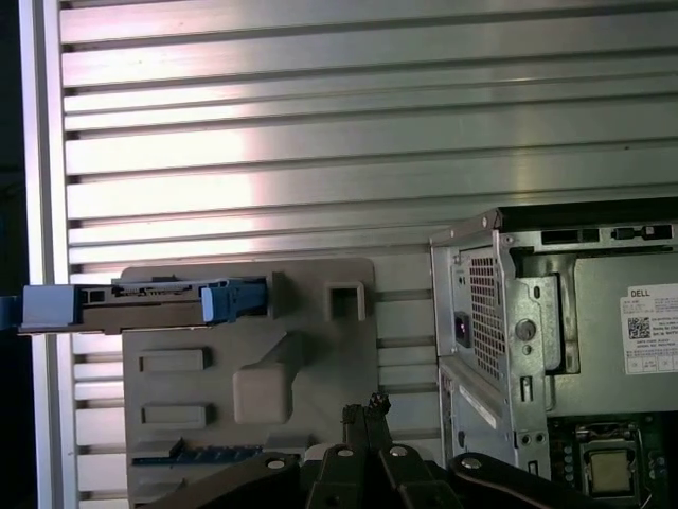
- By what amount is point 403,418 deeper than the disk at 149,302?
- Point 403,418 is farther by 14.6 cm.
- please estimate depth for point 595,288
- Depth: 20.0 cm.
- Is point 591,189 nearer to the camera than point 541,238, or the other way round?
- Point 541,238 is closer to the camera.
- Point 484,50 is how far from the camera?
- Maybe 36.3 cm.
- Tell me how far it is between the disk at 149,302 and point 484,50.
- About 33.8 cm, straight-line.
